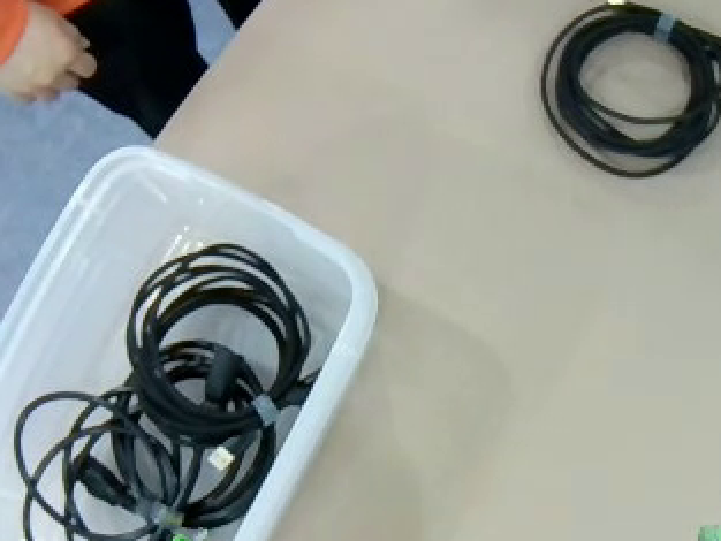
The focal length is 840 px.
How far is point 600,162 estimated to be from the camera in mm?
566

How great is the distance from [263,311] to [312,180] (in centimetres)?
11.0

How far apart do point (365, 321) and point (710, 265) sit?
9.66 inches

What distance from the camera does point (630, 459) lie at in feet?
1.700

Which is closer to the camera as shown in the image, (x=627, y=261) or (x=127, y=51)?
(x=627, y=261)

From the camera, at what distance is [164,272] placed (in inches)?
21.80

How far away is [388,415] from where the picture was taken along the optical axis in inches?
22.08

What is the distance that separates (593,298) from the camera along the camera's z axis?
1.799ft

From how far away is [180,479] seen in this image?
532mm

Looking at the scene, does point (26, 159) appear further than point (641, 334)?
Yes

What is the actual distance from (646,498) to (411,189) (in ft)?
0.882

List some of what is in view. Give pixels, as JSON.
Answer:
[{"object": "bin", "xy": [328, 295]}]

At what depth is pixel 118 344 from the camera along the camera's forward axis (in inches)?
23.61

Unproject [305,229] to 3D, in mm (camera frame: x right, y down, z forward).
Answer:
(-32, -24, 483)

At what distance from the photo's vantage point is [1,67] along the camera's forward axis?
0.727 m

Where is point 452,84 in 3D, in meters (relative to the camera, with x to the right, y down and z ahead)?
(0.066, -0.139, 0.607)

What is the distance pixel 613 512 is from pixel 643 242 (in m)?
0.184

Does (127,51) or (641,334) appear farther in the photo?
(127,51)
